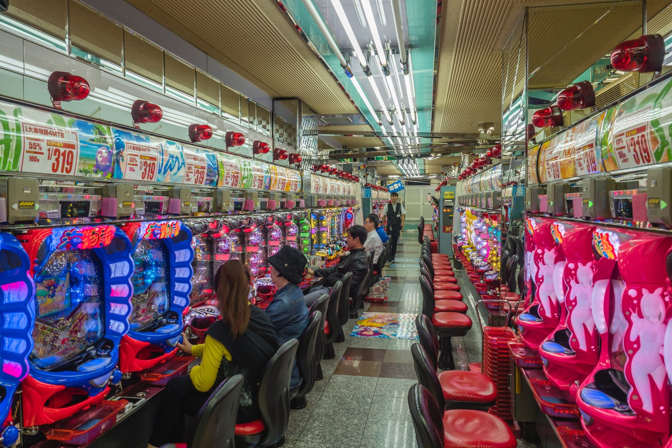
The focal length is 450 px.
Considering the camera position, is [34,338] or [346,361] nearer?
[34,338]

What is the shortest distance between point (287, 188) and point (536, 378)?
378cm

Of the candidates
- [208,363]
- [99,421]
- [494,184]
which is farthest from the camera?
[494,184]

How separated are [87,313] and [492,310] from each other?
312 cm

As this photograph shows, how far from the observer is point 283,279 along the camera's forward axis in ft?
10.4

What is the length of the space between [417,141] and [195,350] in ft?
28.1

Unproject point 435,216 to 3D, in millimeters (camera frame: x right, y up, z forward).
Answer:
(3963, 285, 17828)

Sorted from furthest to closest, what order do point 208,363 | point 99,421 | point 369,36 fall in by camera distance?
point 369,36 → point 208,363 → point 99,421

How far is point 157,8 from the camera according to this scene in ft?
11.5

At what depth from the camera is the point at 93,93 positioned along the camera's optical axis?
2.65 meters

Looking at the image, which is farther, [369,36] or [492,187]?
[492,187]

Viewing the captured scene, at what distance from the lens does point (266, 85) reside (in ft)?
19.0

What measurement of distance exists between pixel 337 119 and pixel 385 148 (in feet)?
8.25

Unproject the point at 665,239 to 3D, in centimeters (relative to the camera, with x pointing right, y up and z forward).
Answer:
(105, -5, 142)

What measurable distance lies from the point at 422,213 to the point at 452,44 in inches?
972

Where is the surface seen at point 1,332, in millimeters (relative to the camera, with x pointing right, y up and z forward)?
(-1236, -400, 1650)

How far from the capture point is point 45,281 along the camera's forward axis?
2.12 metres

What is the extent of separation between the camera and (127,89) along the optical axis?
2902 mm

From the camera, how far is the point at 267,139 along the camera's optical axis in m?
5.91

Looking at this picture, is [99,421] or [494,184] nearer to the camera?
[99,421]

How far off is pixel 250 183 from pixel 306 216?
205 cm

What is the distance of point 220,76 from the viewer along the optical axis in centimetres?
488

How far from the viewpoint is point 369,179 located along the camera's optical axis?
17156 mm
